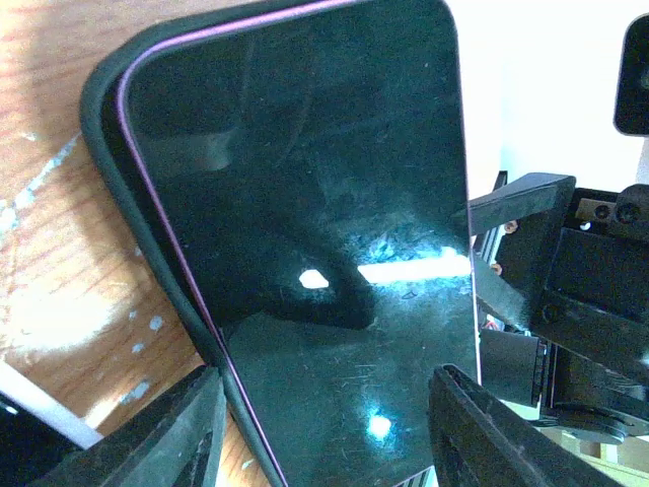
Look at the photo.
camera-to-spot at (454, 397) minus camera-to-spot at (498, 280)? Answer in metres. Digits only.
-0.071
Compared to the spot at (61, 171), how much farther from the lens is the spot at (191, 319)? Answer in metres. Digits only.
0.021
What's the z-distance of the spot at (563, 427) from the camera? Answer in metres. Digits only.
0.315
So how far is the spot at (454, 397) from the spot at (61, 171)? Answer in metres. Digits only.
0.084
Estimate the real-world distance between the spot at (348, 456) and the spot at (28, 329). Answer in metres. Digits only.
0.101
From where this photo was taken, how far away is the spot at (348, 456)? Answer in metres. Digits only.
0.128
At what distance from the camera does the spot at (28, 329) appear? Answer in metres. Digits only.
0.068
